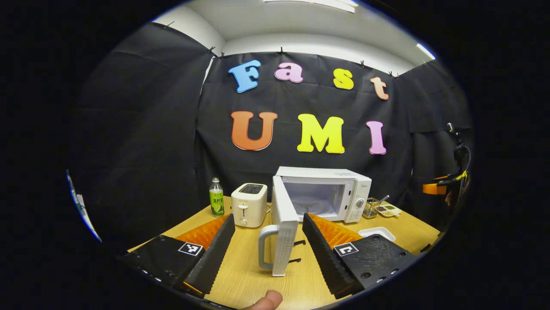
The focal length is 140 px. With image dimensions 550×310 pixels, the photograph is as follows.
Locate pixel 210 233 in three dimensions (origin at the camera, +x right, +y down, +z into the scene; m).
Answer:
(-0.053, 0.073, 0.091)

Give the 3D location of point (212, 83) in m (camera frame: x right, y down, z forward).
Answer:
(-0.442, -0.613, 0.800)

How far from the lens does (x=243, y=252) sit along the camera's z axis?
0.309m

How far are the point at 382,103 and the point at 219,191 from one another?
1.314 meters

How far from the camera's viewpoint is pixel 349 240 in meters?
0.073

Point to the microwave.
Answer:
(328, 193)

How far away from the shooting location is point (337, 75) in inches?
32.37

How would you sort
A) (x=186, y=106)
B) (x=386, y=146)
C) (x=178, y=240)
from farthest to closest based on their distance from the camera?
(x=386, y=146), (x=186, y=106), (x=178, y=240)

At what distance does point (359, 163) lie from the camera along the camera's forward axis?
31.70 inches

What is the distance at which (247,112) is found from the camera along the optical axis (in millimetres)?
842

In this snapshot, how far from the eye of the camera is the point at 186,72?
1.939 ft

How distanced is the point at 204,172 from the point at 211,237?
85.9 cm

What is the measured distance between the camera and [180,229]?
35.0cm

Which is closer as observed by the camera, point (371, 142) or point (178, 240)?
point (178, 240)

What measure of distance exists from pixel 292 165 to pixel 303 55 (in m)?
1.010

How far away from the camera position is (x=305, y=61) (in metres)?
0.822

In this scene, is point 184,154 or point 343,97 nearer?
point 184,154

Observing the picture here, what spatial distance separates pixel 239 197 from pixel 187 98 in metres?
0.752
